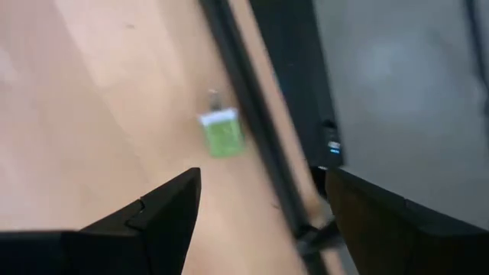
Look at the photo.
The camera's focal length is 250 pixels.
need to line the fingers up with the green clip at (222, 131), which way, left or right? -> It's left for the green clip at (222, 131).
After a 40 mm push forward along its pointing axis, is the end effector still shy of the green clip at (222, 131)? -> Yes.
